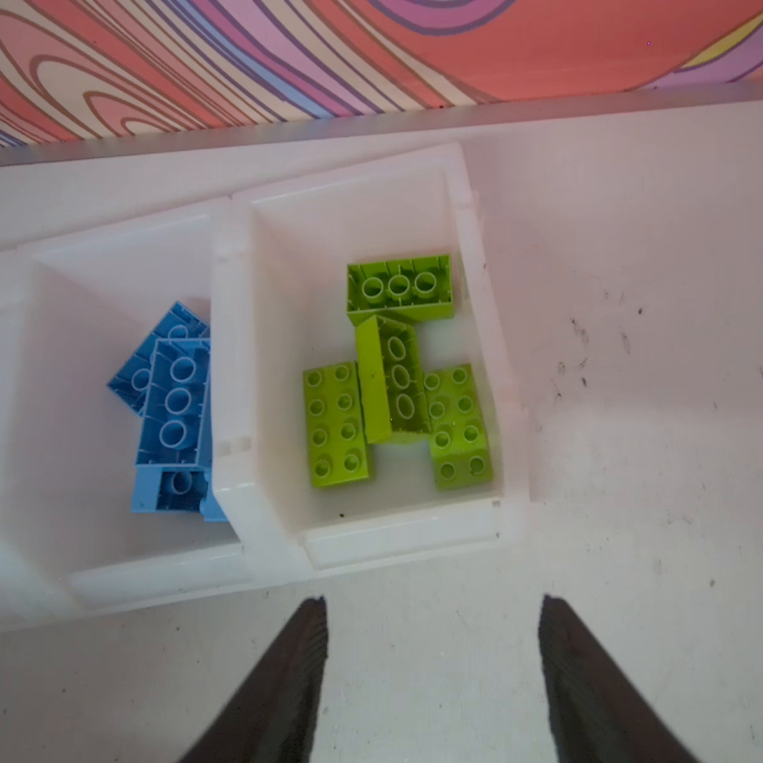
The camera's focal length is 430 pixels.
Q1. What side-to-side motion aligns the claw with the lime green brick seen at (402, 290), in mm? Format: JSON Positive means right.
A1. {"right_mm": -13}

